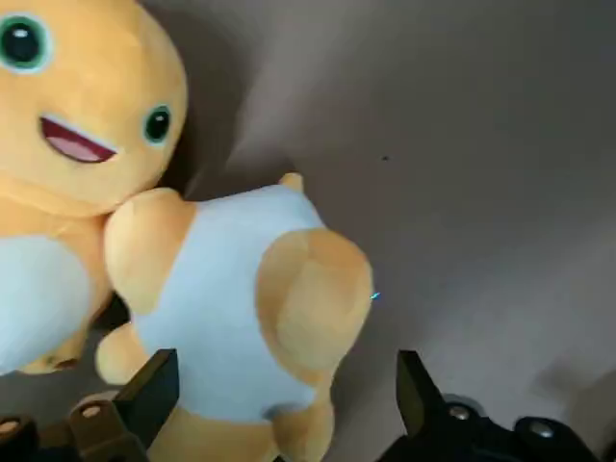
Ranking the surface at (568, 386) and the white-shirted doll located at (242, 309) by distance from the camera, which comes out farther?
The surface at (568, 386).
Camera distance of the surface at (8, 316) (inches)?
Approx. 7.1 inches.
Measure how far the surface at (48, 225) and the white-shirted doll located at (242, 309) are from each other. Report lengths in inches.
Approx. 4.1 inches.
I need the actual distance from the surface at (377, 145) to the surface at (175, 436), not the on-screen one. Report lengths in inches.
Approx. 9.0 inches.
I need the depth offset of the surface at (409, 181) relative to the surface at (175, 436), please. Report lengths in inches.
Approx. 2.6 inches.
